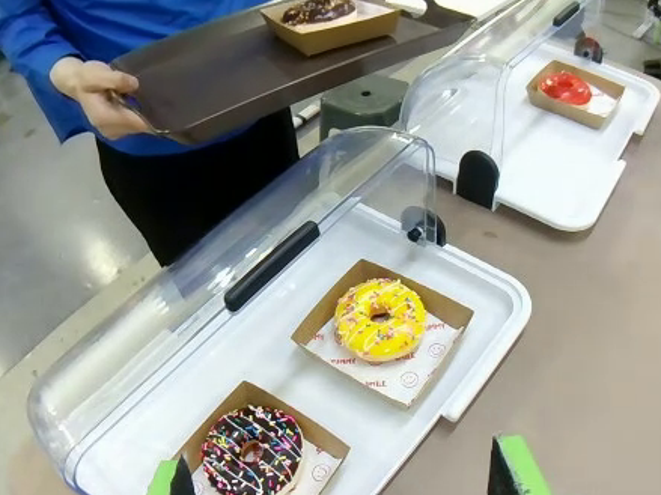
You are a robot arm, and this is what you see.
Where along the depth axis is the yellow-iced donut @ x=378, y=319, counting from the camera (mm)?
Answer:
550
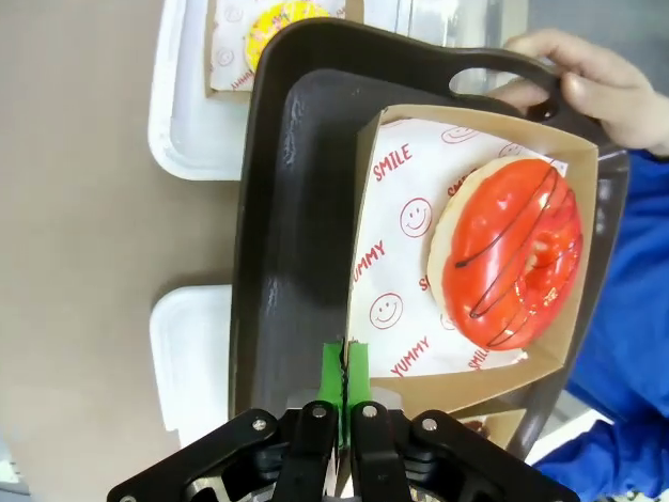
Where along the depth axis is the red-glazed donut @ x=513, y=253, counting from the camera (mm)?
Answer:
146
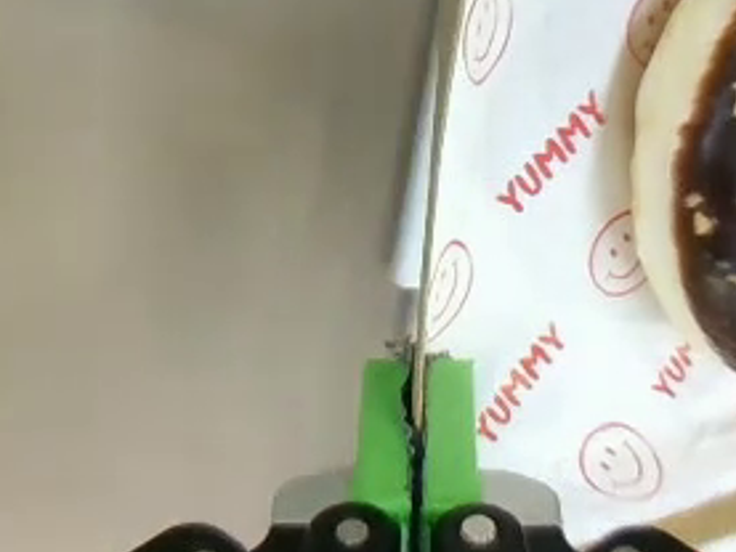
Where along the depth axis is point x=195, y=378, counting from the camera (mm)?
Answer:
412
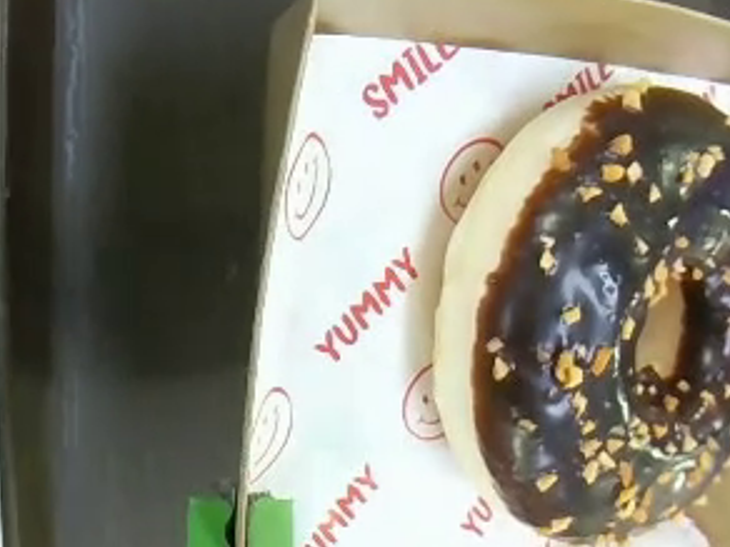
Where along the depth axis is the chocolate donut @ x=616, y=325, counting from the camera (mm)?
Answer:
154
